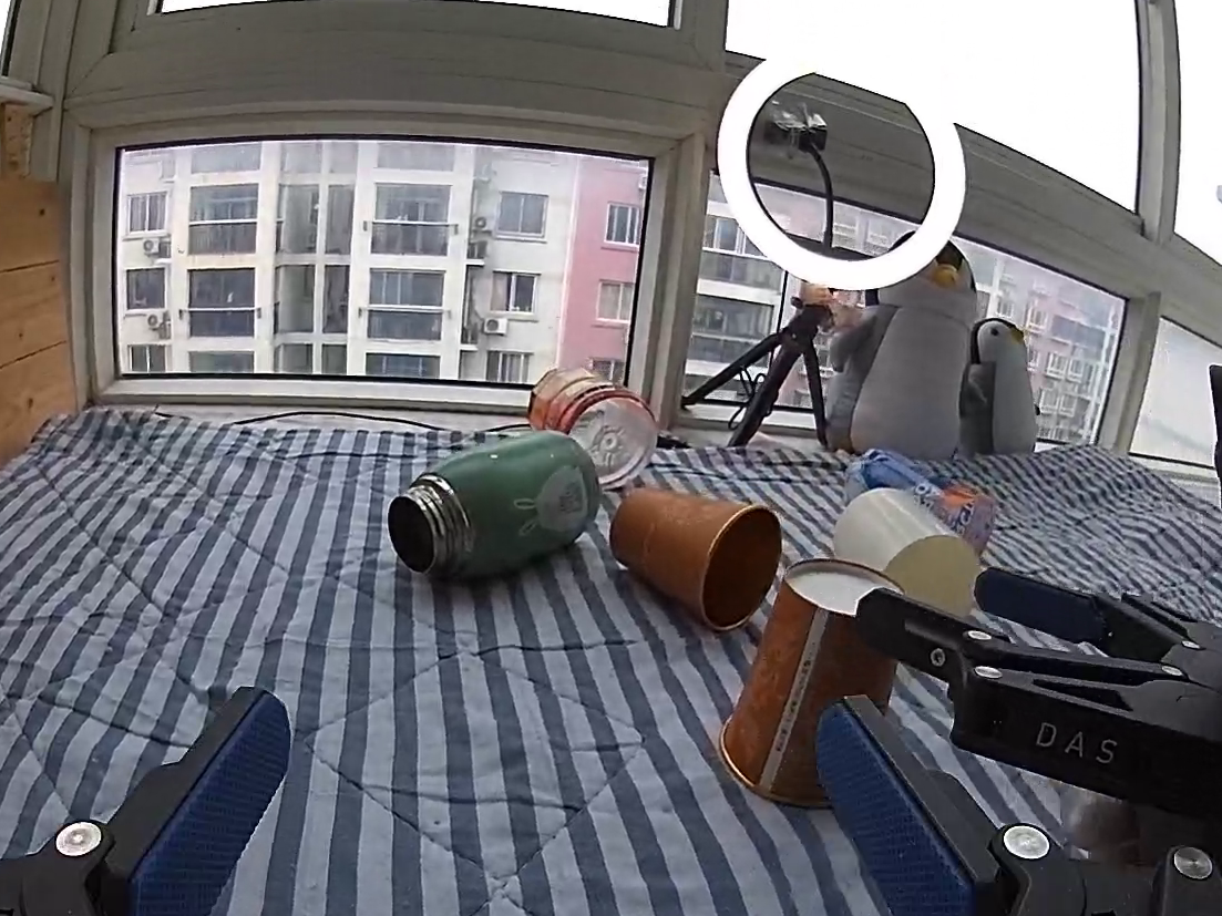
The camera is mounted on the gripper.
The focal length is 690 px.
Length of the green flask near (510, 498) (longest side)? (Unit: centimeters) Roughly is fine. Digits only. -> 13
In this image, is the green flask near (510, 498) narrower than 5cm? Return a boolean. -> False
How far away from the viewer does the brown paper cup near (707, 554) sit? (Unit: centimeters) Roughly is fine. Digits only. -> 35
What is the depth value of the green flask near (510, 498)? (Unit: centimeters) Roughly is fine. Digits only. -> 39
